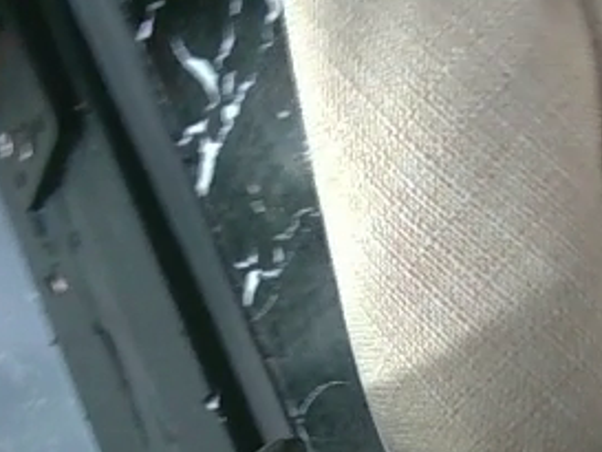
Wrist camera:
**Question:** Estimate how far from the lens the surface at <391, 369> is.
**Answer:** around 134 millimeters

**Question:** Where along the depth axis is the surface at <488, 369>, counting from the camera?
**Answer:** around 125 millimeters

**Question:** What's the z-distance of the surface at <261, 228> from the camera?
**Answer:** around 233 millimeters

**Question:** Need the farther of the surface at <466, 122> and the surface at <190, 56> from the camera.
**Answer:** the surface at <190, 56>

